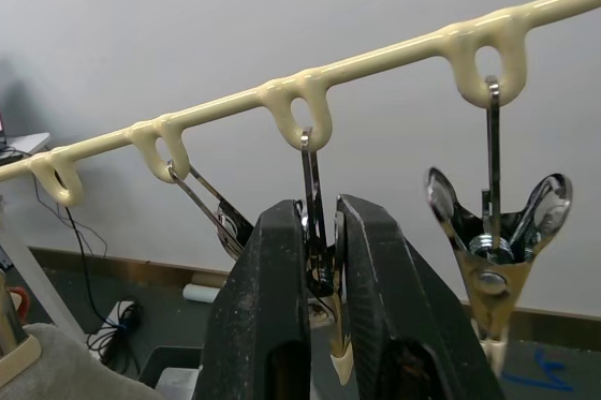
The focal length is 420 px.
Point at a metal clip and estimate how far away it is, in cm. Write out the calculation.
Location: (497, 246)
Edges: (427, 195), (544, 246)
Span in the image = √((544 − 427)² + (246 − 195)²) = 128 px
True span ≈ 3.5 cm
Depth = focal length × true span / span in the image = 420 × 3.5 / 128 = 11.5 cm
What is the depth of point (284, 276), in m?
0.07
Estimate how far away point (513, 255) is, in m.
0.12
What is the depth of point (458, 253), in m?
0.12
